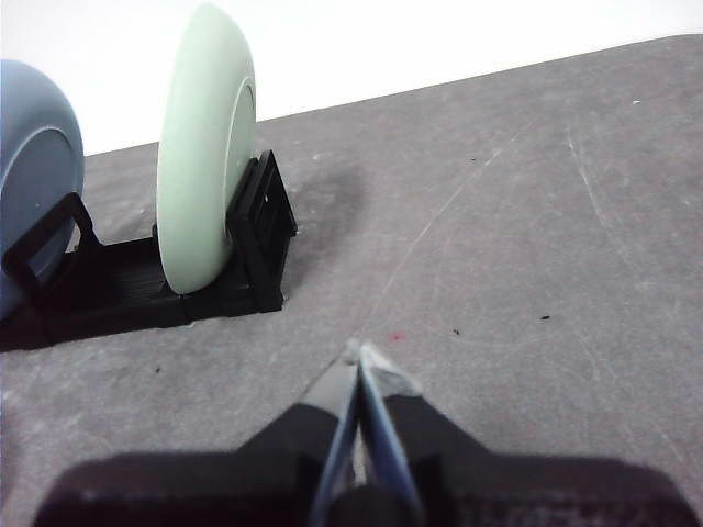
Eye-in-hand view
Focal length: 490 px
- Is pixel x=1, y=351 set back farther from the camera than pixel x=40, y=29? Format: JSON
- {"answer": false}
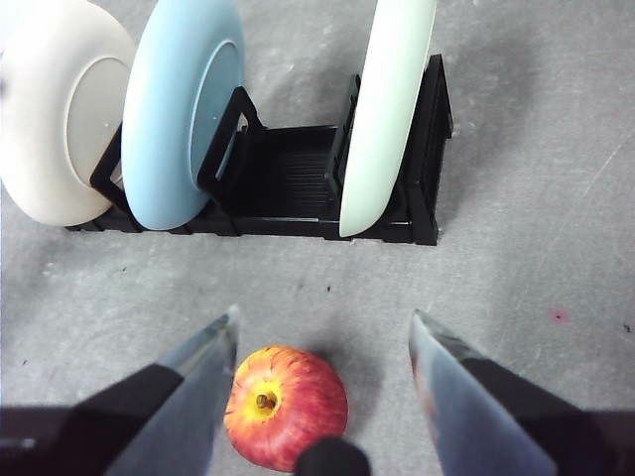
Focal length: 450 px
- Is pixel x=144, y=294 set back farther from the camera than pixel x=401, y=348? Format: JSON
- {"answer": true}
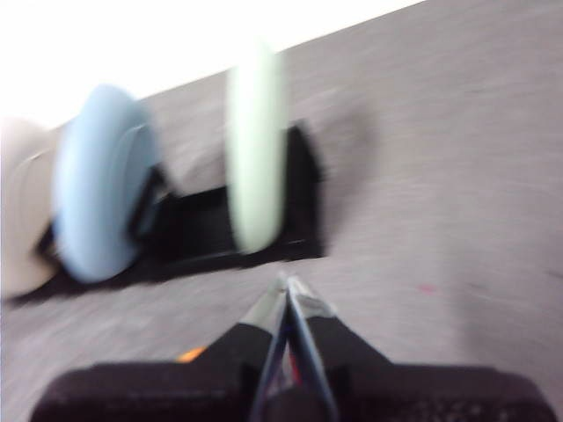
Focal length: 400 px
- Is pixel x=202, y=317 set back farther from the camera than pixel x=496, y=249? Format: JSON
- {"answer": true}
